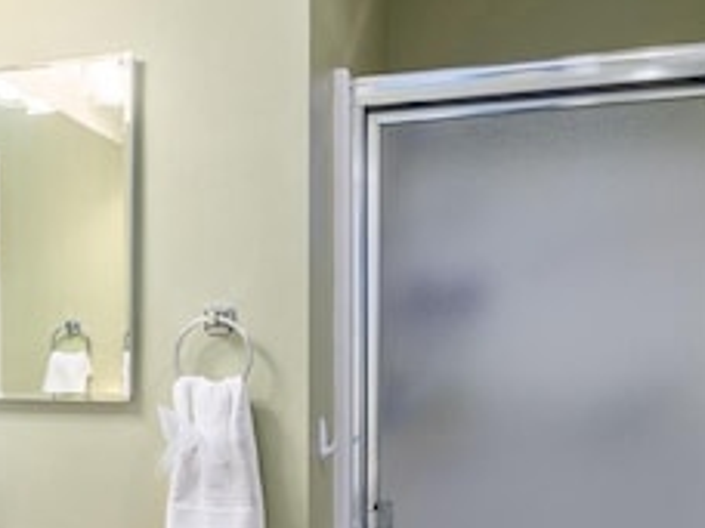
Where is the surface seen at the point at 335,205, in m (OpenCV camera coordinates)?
(-0.04, -0.11, 1.92)

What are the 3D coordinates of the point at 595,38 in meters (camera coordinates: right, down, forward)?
(0.65, -0.60, 2.84)

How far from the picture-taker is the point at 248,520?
5.14ft

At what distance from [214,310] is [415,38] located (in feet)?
4.81

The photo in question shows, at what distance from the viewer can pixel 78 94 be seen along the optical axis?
179 cm

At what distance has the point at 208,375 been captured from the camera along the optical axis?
169cm

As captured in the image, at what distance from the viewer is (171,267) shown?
5.66ft

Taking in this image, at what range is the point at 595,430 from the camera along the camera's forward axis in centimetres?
191

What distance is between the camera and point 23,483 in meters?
1.71

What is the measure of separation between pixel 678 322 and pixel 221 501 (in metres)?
0.95

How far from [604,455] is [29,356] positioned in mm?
1143

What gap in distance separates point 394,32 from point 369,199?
1.04 m

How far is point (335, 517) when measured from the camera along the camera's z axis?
6.13 feet

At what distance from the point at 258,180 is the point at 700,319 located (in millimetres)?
888

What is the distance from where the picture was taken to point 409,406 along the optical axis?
1977 mm

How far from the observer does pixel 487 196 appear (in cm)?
201

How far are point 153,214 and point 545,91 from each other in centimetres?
81

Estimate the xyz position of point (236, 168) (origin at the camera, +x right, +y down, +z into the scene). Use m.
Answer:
(-0.22, -0.17, 1.72)
